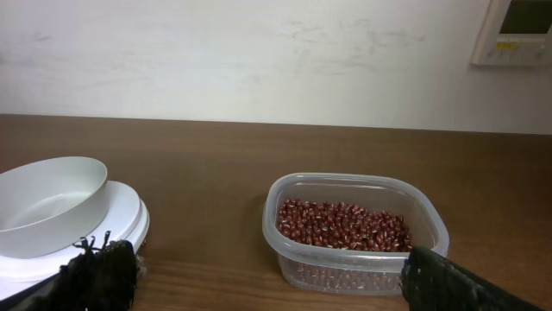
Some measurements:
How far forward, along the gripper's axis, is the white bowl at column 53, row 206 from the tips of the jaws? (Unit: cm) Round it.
about 19 cm
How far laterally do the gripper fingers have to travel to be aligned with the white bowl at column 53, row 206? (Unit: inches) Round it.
10 in to the left
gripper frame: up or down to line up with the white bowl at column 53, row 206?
down
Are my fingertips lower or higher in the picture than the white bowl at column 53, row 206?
lower
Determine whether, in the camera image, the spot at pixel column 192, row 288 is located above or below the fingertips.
below
